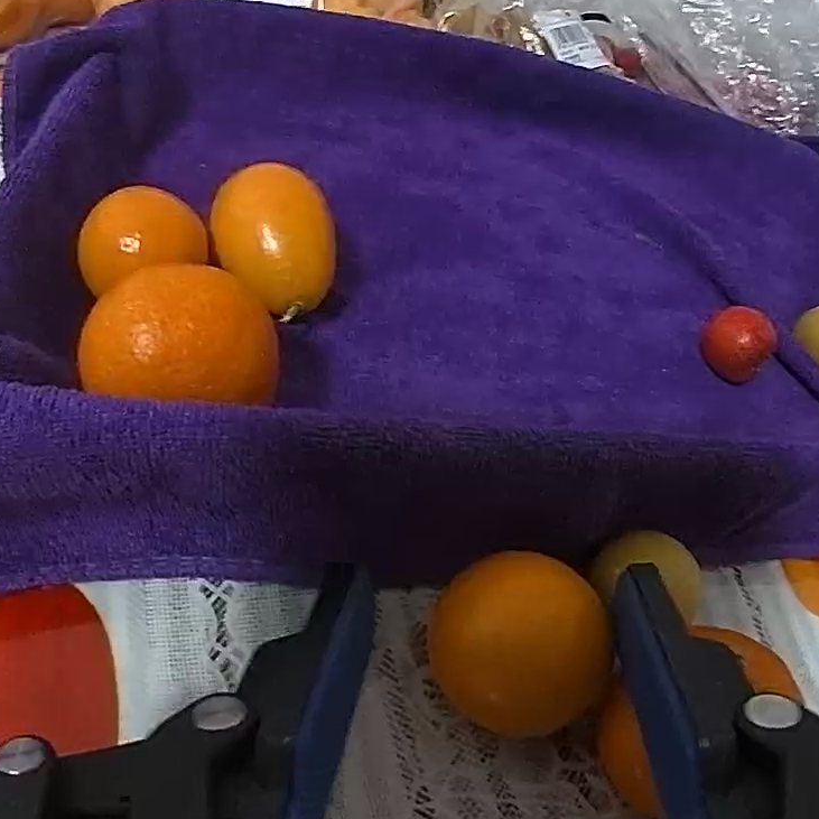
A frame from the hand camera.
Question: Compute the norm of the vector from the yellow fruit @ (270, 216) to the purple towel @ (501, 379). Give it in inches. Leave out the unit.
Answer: 2.8

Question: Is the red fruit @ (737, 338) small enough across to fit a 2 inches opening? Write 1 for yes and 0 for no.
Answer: 1

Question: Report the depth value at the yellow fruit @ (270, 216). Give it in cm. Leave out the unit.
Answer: 15.2

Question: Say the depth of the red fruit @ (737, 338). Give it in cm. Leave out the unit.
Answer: 20.0

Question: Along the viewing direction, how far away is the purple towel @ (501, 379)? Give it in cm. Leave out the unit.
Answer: 17.9

